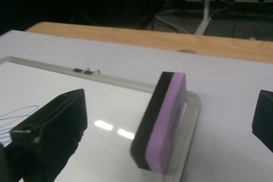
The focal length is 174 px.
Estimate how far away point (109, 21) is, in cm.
165.0
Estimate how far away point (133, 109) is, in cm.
24.4
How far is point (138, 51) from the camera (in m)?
0.359
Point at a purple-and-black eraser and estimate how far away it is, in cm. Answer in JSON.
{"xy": [162, 122], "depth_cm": 16.4}
